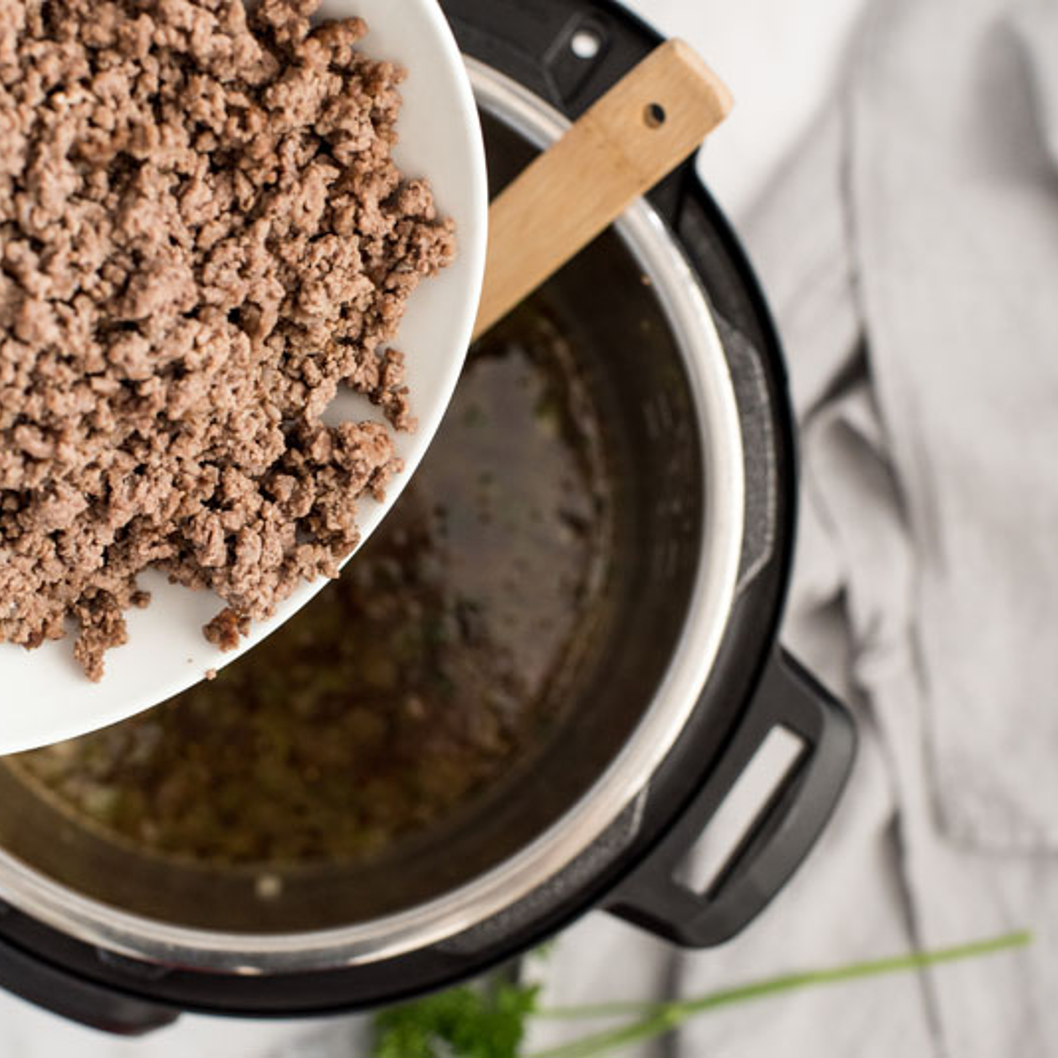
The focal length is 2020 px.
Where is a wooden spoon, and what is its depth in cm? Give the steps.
Pixel: (597, 171)
Edge pixels: (474, 333), (704, 64)
Size in the image = √((704 - 474)² + (333 - 64)²) = 354 px
Actual size ≈ 8.7 cm
Depth = focal length · actual size / size in the image = 2020 · 8.7 / 354 = 49.6 cm
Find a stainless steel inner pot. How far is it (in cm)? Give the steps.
Pixel: (541, 791)
Edge pixels: (137, 957), (732, 387)
Size in the image = √((732 - 137)² + (957 - 387)²) = 824 px
Actual size ≈ 22.9 cm
Depth = focal length · actual size / size in the image = 2020 · 22.9 / 824 = 56.1 cm
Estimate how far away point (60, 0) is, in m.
0.424
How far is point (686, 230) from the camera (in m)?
0.531
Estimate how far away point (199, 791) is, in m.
0.606
